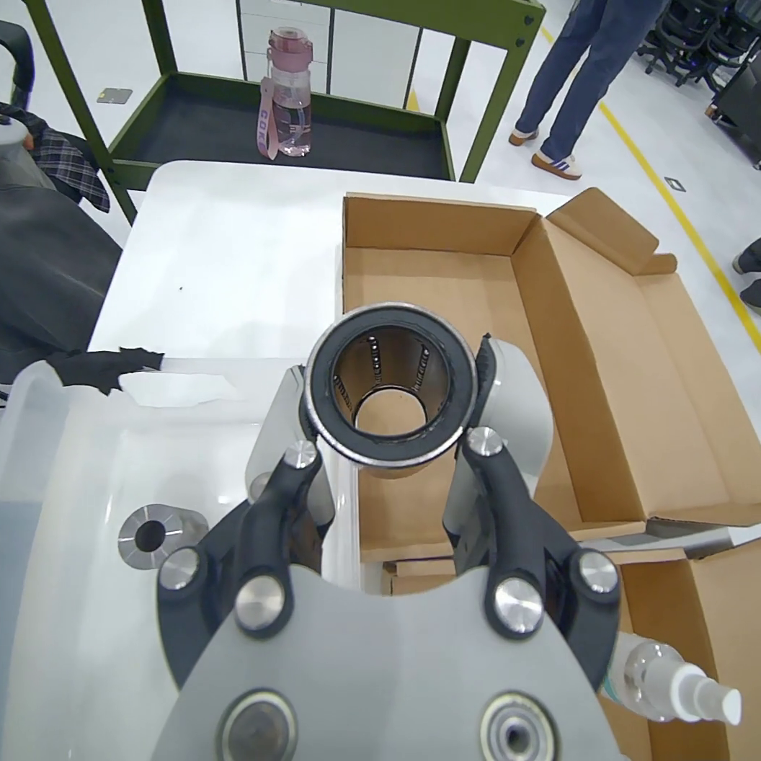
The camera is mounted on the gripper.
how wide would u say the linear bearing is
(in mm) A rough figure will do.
~53 mm.
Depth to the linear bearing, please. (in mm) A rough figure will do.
~101 mm.
